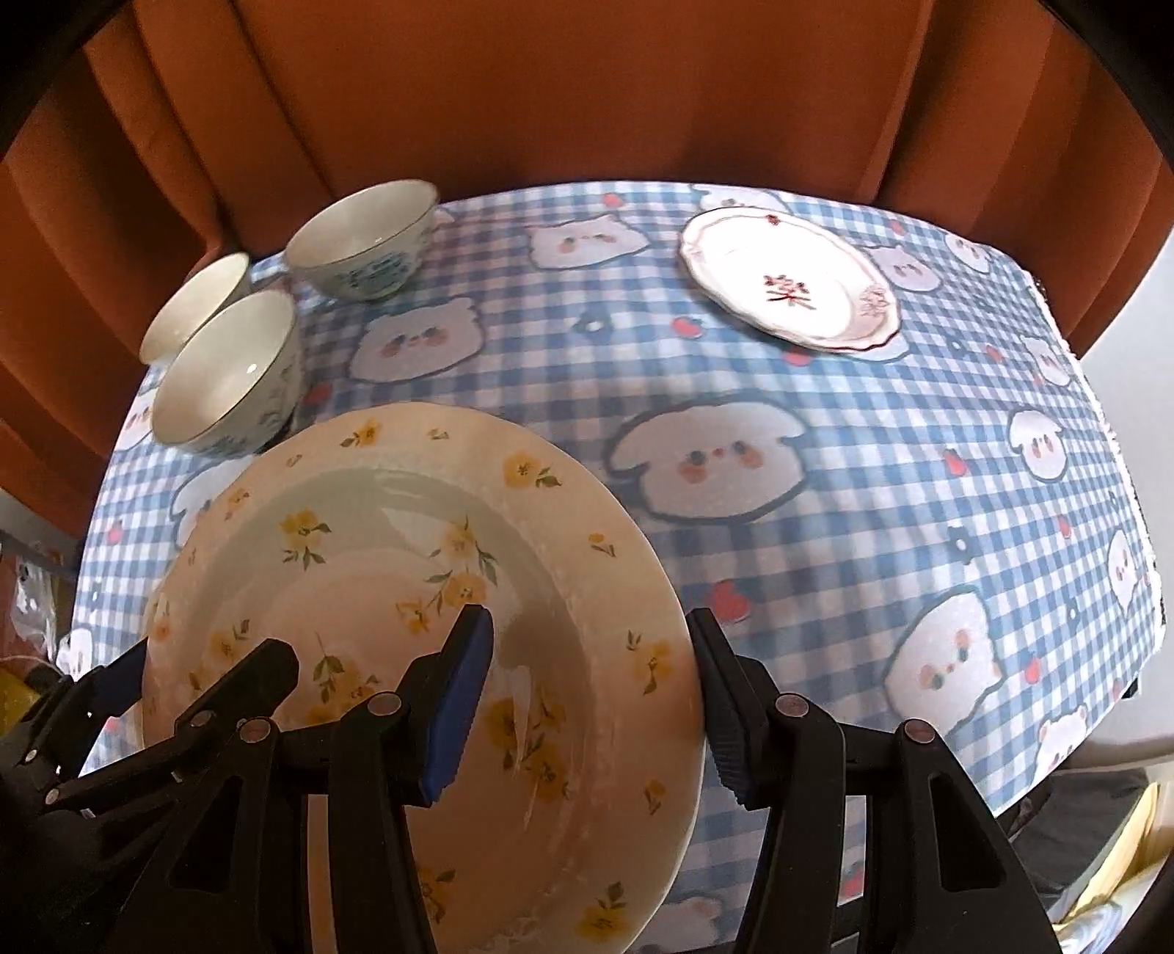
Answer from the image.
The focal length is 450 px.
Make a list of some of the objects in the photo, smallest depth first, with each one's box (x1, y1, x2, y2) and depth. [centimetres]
1. white floral bowl: [151, 290, 303, 457], 24.2 cm
2. white floral bowl: [285, 180, 437, 300], 29.8 cm
3. white plate with red flowers: [680, 207, 900, 352], 30.2 cm

